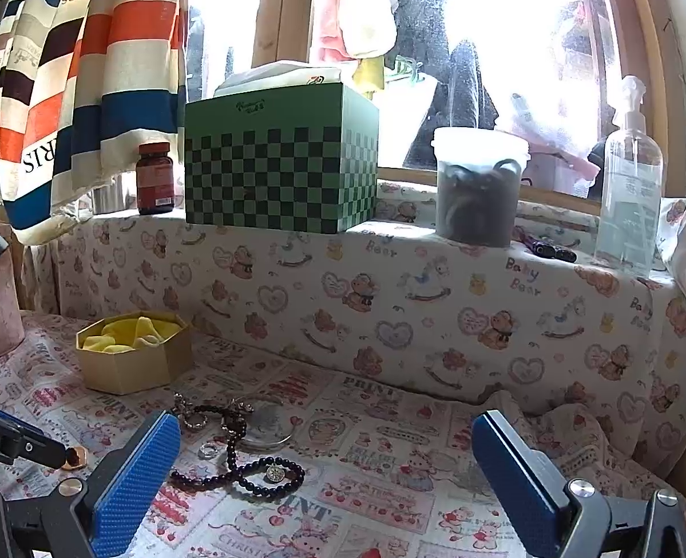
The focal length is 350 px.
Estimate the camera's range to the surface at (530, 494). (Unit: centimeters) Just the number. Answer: 6.4
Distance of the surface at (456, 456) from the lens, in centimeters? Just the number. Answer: 23.2
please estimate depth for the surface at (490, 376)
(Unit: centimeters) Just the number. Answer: 30.5
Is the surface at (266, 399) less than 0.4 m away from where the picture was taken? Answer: Yes.
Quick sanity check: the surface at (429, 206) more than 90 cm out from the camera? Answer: No.
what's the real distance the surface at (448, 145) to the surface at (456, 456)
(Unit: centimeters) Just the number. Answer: 26.5
